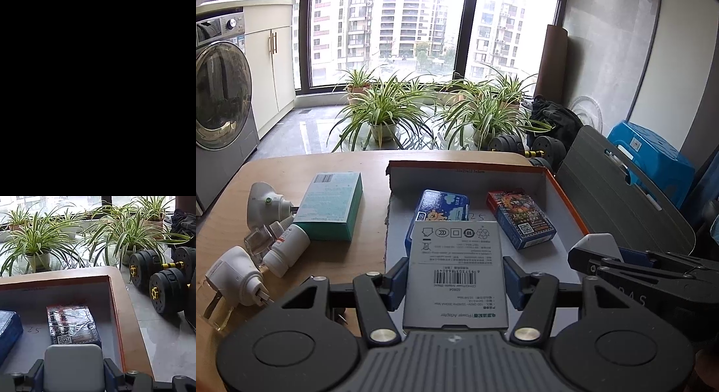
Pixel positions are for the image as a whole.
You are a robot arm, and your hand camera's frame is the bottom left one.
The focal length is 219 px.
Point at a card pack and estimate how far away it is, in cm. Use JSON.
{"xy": [73, 326], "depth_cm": 27.7}
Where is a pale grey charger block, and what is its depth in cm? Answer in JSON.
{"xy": [73, 369], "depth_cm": 11.3}
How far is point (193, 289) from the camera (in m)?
0.772
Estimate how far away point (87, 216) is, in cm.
170.1
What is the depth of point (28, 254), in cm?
120.9
